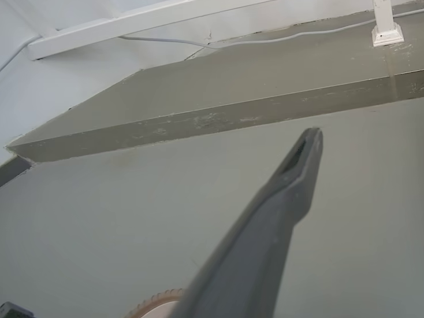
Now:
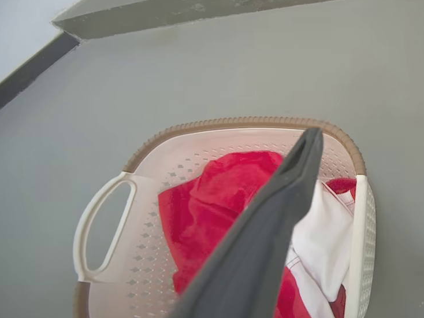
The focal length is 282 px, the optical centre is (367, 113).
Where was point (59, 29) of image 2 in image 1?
[13, 154]
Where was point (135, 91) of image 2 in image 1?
[84, 219]
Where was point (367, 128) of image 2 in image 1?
[318, 246]
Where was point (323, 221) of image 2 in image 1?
out of view
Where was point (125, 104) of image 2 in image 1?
[71, 234]
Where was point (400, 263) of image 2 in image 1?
out of view
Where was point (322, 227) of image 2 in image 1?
out of view
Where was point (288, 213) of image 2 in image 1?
on the gripper
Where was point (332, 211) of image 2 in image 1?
out of view
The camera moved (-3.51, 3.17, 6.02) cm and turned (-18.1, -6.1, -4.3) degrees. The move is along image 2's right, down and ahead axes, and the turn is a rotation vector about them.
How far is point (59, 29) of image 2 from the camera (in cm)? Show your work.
In image 1: (13, 154)
Lens distortion: too large to triangulate
Estimated depth ≈ 69.5 cm
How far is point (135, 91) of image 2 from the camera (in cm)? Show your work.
In image 1: (84, 219)
Lens distortion: too large to triangulate
Estimated depth ≈ 57.8 cm
